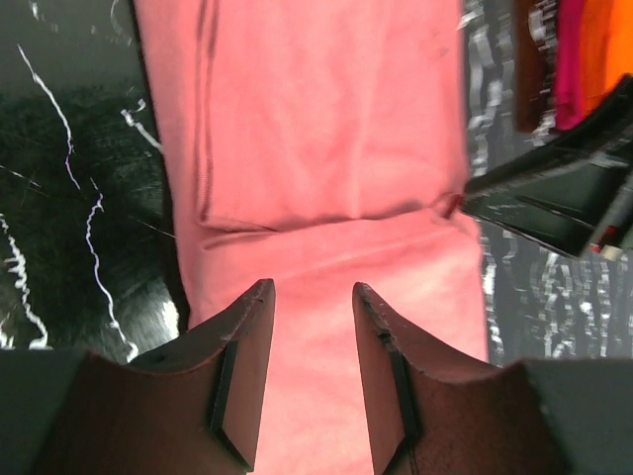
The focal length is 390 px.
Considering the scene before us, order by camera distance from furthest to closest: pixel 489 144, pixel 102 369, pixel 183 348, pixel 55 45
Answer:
1. pixel 489 144
2. pixel 55 45
3. pixel 183 348
4. pixel 102 369

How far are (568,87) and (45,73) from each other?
1.350 feet

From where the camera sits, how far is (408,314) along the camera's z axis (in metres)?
0.26

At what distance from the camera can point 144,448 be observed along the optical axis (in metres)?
0.05

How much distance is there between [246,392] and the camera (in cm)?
9.4

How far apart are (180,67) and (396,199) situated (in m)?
0.15

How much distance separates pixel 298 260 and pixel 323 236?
0.81 inches

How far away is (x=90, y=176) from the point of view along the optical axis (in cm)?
16.0

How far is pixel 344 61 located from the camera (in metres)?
0.21

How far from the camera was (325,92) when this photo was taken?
0.21 metres

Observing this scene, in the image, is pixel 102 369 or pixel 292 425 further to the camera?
pixel 292 425

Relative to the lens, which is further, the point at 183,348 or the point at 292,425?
the point at 292,425

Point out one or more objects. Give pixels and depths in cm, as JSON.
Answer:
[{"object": "pink cloth", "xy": [316, 119], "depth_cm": 20.7}]

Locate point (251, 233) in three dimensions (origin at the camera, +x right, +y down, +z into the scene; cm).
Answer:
(-3.2, -0.4, 18.8)

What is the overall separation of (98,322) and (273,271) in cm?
8.2

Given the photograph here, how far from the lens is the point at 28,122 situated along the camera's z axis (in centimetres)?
14.6

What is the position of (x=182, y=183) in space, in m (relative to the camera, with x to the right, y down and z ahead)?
(-0.061, -0.026, 0.174)

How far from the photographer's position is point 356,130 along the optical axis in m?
0.22
